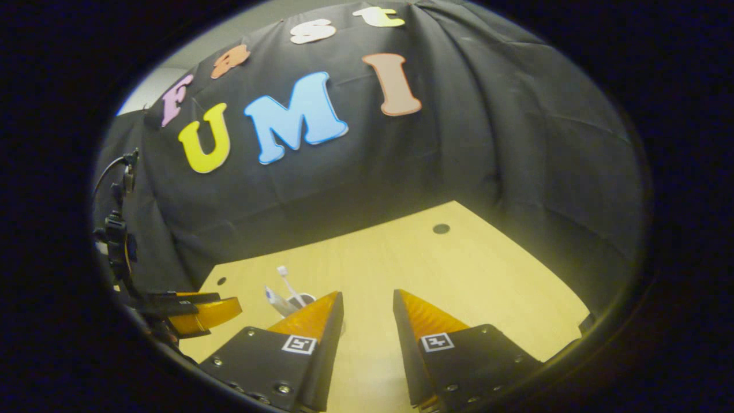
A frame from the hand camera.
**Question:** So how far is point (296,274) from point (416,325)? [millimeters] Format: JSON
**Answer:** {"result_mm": 500}

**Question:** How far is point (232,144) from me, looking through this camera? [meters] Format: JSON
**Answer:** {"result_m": 0.513}

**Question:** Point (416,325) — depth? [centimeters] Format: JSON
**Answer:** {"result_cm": 8.4}

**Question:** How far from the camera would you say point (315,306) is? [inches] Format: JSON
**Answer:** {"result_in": 4.4}

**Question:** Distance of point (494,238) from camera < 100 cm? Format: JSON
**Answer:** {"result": true}

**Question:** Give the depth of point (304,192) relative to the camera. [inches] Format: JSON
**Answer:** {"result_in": 24.5}

